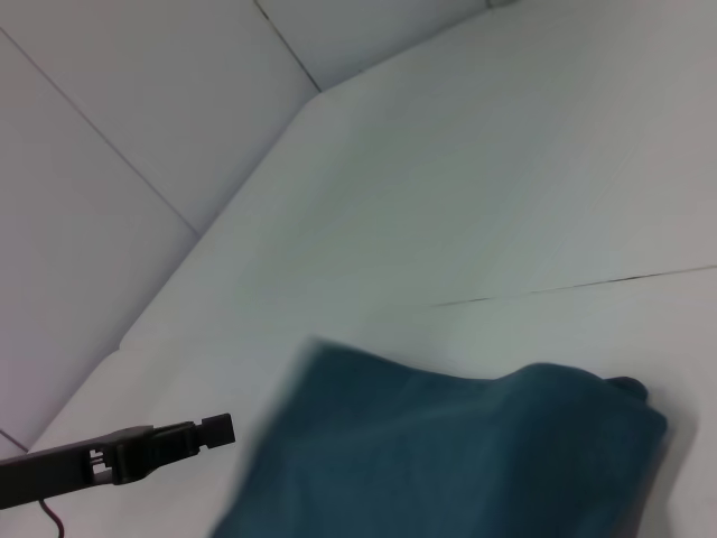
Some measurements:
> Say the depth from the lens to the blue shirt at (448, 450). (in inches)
15.7
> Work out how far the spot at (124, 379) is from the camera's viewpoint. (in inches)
31.7
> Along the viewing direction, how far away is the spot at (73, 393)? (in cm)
88.5
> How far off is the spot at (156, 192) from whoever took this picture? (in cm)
99.3
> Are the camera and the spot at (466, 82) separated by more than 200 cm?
No.
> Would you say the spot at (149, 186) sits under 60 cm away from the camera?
No.
